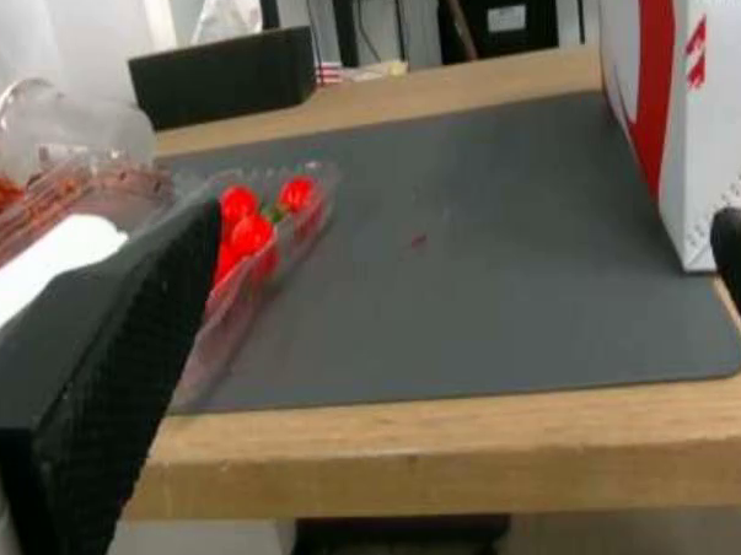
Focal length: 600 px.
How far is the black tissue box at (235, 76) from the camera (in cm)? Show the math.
Actual size ≈ 24.2 cm
Opposite edges: (136, 94), (314, 62)
Apparent size = √((314 - 136)² + (94 - 62)²) = 181 px
Distance from the camera = focal length · actual size / apparent size = 600 · 24.2 / 181 = 80.2 cm
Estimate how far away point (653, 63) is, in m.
0.296
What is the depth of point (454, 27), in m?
2.785
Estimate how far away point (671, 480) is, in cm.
19.4
